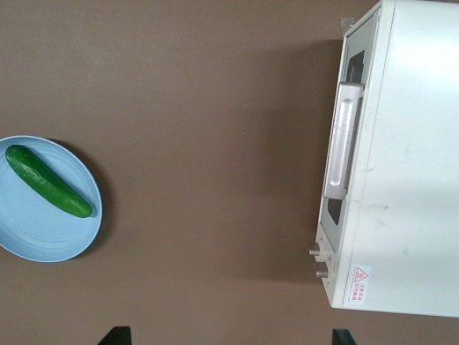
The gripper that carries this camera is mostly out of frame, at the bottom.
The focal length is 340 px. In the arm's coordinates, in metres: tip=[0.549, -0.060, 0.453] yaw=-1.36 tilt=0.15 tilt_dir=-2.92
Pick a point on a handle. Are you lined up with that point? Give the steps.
Handle: at (350, 92)
Where the gripper would land: (254, 170)
Error right in the picture ≈ 0.113 m
Error up in the picture ≈ 0.116 m
Picture right, in the arm's axes = (cos(yaw), sin(yaw)) = (cos(-1.36), sin(-1.36)) = (0.209, -0.978)
Picture up, in the arm's axes = (-sin(yaw), cos(yaw)) = (0.978, 0.209)
Move = error right * picture right + error up * picture up = 0.113 * (0.209, -0.978) + 0.116 * (0.978, 0.209) = (0.137, -0.086) m
New position = tip + move = (0.549, -0.060) + (0.137, -0.086) = (0.686, -0.146) m
Distance to move = sqrt(0.137^2 + (-0.086)^2) = 0.162 m
Lined up (within 0.02 m)? 0.162 >= 0.02, so no
